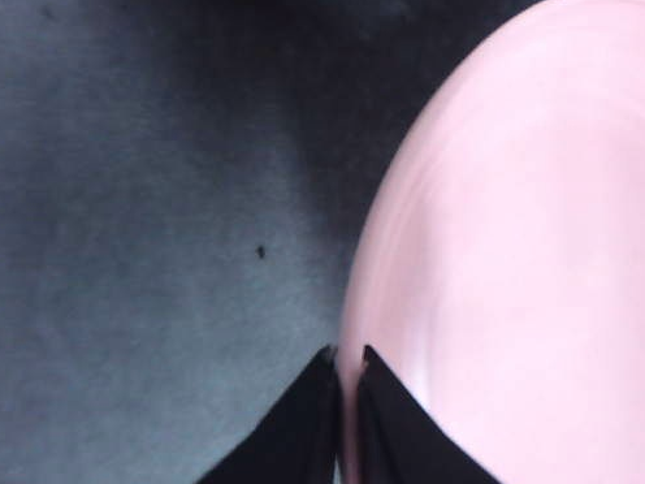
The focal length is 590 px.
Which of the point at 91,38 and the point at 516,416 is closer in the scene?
the point at 516,416

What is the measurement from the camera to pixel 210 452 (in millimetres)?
244

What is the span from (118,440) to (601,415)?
0.573 feet

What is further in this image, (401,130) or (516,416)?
(401,130)

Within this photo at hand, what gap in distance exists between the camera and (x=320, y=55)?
25.4 centimetres

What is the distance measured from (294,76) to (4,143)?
4.52 inches

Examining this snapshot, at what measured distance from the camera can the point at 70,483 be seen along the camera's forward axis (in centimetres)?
23.2

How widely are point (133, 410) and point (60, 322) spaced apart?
0.044m

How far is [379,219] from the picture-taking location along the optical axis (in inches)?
4.66

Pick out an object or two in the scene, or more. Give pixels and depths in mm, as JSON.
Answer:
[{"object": "pink plate", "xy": [574, 263], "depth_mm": 154}]

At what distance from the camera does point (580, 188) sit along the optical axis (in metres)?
0.156

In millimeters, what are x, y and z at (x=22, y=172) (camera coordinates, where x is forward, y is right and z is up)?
(228, -112, 26)

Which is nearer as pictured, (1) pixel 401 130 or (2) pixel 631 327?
(2) pixel 631 327

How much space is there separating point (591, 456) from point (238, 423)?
0.139m

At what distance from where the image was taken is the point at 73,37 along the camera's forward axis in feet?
0.761

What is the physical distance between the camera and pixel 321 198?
0.834 ft

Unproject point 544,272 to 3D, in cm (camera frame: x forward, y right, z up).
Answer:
(14.8, 5.6, -0.8)

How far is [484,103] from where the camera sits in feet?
0.449
